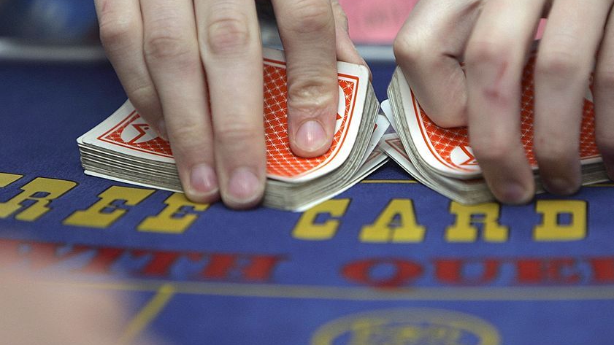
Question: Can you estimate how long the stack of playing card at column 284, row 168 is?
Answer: 3.2 inches

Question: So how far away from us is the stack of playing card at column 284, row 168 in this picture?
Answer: 11.4 inches

